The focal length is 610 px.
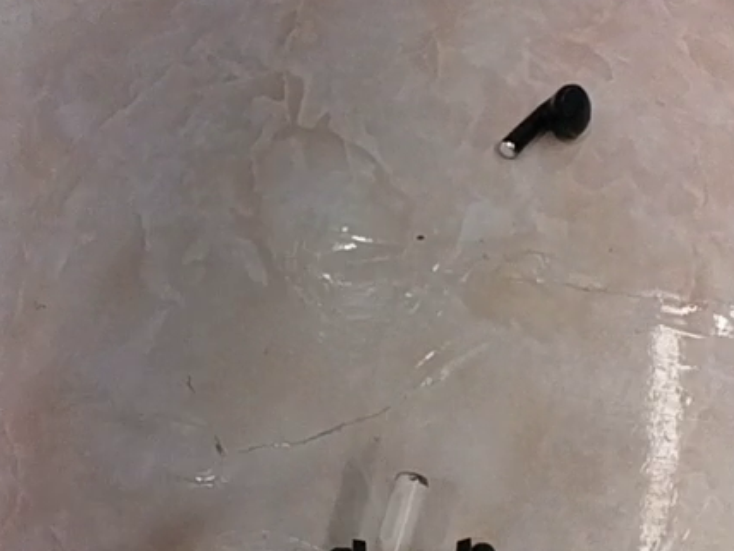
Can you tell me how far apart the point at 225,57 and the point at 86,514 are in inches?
6.16

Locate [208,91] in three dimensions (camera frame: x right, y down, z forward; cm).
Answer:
(-5.5, -6.3, 19.7)

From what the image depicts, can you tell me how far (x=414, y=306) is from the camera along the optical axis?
0.153 m

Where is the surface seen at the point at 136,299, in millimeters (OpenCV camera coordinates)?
(-64, 7, 160)

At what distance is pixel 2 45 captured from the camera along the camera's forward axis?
230 mm

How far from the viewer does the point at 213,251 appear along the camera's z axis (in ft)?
0.542

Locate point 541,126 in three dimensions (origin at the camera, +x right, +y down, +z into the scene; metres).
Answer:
(0.052, -0.045, 0.174)

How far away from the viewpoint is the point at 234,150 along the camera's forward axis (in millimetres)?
183

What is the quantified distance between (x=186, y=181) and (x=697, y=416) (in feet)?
0.517

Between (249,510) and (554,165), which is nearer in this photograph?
(249,510)

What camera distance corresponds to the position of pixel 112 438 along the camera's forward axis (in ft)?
0.462

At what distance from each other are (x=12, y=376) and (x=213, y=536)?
0.076 meters

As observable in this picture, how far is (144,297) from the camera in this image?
0.524 feet

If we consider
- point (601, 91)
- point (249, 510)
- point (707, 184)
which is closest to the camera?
point (249, 510)

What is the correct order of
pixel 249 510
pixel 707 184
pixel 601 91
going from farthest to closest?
1. pixel 601 91
2. pixel 707 184
3. pixel 249 510

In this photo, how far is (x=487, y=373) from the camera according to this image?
0.142m

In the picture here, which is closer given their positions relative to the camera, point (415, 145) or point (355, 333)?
point (355, 333)

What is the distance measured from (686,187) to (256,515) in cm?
15.0

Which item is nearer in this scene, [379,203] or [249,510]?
[249,510]

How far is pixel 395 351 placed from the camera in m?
0.147

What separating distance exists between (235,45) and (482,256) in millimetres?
123

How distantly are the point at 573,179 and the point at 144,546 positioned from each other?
151 mm

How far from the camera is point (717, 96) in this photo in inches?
7.14
